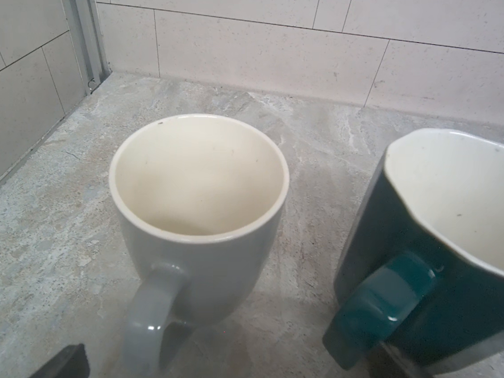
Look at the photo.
In the wrist camera image, what side-to-side and up-down translation aligns the tool tip with the handle @ (391,291)?
Right 57 millimeters and up 13 millimeters.
What is the lateral distance, with direction, from the gripper tips to the mug @ (198,178)?
Left 15 millimeters.
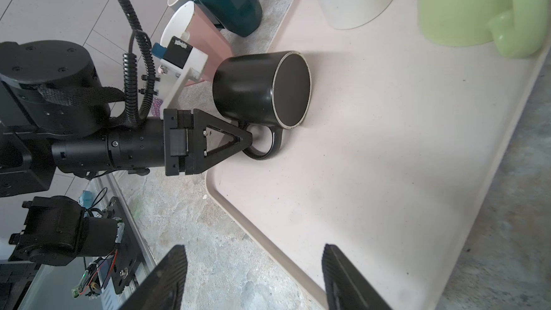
What is the lateral distance, with direction, from the gripper tips to the handle @ (252,152)?
Right 3 millimeters.
